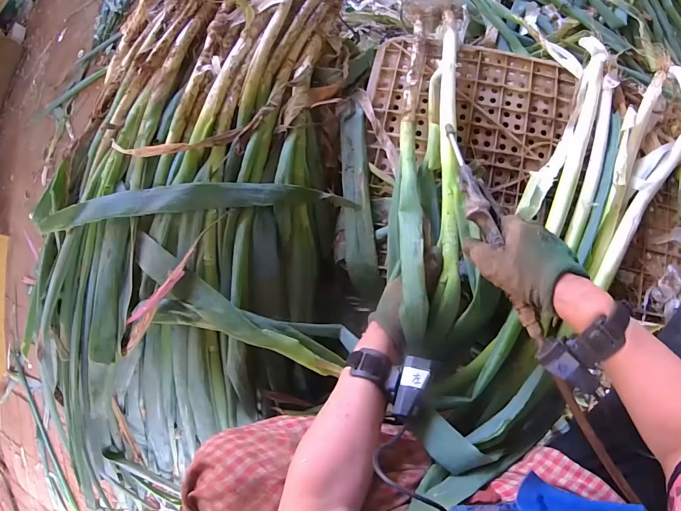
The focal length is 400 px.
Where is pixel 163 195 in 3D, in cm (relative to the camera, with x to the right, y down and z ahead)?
(-24.8, -8.6, 51.2)

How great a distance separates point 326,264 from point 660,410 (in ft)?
1.596

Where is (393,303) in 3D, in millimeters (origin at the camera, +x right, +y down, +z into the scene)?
(61, 55, 456)

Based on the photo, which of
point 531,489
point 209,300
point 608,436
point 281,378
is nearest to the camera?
point 531,489

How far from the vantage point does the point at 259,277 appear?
0.551 m

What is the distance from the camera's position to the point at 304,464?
0.339 metres

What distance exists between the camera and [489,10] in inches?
26.12

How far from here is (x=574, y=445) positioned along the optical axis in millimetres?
373

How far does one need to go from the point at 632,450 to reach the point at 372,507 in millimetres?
298

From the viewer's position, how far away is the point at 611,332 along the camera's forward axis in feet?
0.952

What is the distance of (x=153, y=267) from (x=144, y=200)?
93 millimetres

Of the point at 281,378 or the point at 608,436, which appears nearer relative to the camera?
the point at 608,436

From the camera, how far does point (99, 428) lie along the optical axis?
52.1 cm

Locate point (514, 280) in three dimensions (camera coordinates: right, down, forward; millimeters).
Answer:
(165, 23, 355)

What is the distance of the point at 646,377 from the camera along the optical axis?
0.868 ft

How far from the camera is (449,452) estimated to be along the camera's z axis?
15.17 inches

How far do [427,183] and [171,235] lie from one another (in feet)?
1.178

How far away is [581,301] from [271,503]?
36.1 centimetres

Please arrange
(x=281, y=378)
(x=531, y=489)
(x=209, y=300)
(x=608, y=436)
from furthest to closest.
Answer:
(x=281, y=378) > (x=209, y=300) > (x=608, y=436) > (x=531, y=489)

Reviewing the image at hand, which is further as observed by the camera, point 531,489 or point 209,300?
point 209,300

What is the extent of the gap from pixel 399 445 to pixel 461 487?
9.5 centimetres

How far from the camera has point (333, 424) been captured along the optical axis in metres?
0.369
